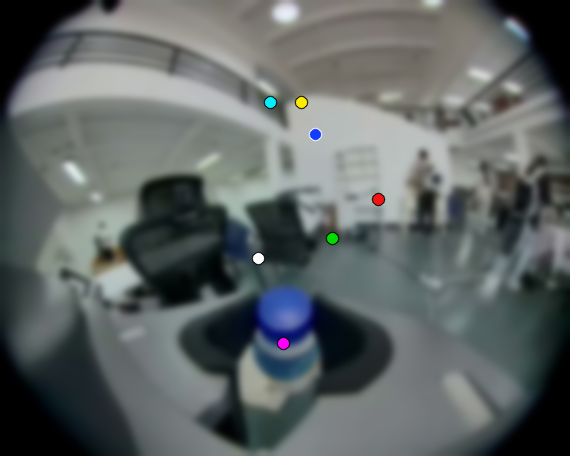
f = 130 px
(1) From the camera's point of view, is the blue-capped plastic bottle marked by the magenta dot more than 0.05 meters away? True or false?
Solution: True
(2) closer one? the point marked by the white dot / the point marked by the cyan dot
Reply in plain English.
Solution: Checking the point marked by the white dot against the point marked by the cyan dot, the one with less depth is the point marked by the white dot.
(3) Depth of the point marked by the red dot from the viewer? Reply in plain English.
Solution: Measured from the camera, the point marked by the red dot is 2.53 meters away.
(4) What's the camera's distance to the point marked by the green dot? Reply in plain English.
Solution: The range from the camera to the point marked by the green dot is 2.73 meters.
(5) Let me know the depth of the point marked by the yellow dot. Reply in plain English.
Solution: The range from the camera to the point marked by the yellow dot is 2.83 meters.
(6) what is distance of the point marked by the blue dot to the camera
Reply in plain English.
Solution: Looking through the camera, the point marked by the blue dot is about 2.94 meters away.
